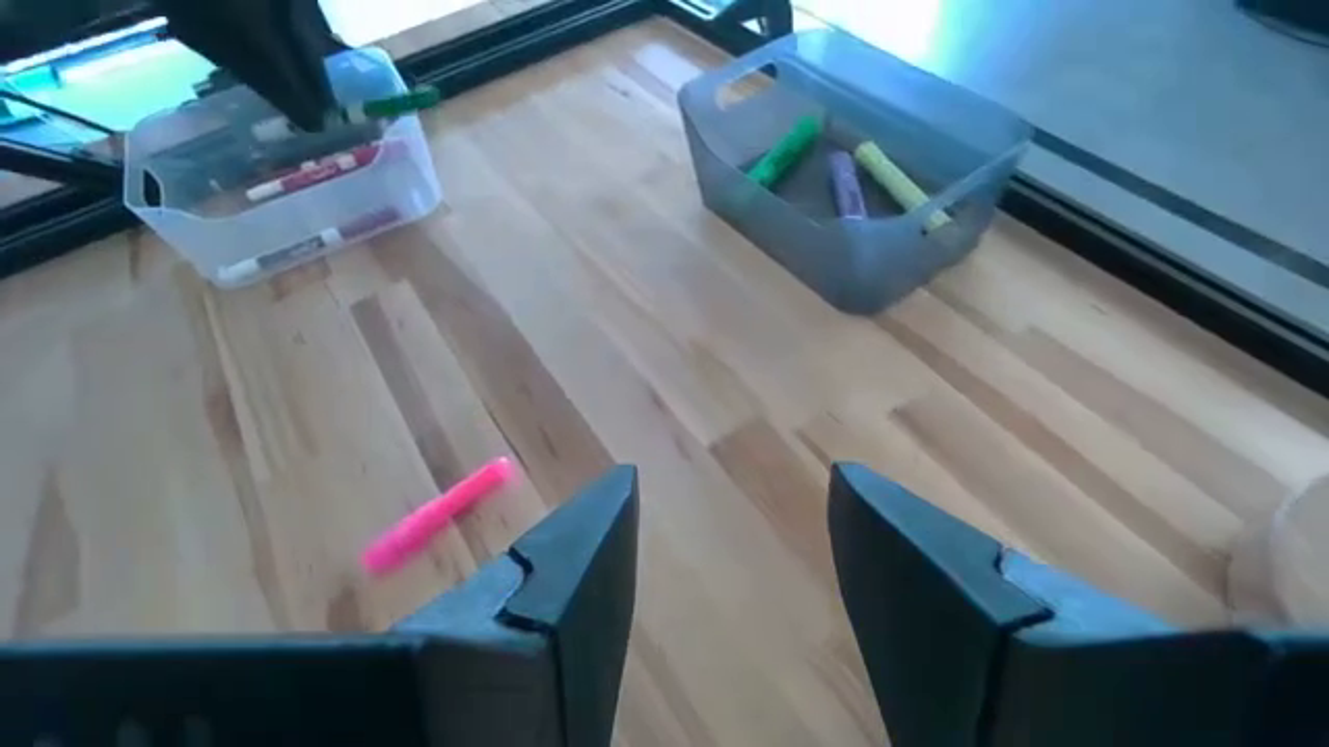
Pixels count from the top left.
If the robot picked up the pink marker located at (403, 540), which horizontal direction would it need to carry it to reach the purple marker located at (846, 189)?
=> right
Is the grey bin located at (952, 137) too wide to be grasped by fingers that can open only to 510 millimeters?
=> No
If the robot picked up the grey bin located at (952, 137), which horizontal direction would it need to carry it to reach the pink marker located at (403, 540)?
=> left
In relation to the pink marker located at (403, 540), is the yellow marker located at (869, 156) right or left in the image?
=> right
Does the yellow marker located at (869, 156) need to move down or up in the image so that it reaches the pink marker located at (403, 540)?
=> down
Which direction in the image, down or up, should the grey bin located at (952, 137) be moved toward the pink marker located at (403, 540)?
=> down
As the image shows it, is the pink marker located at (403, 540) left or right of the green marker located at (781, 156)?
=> left
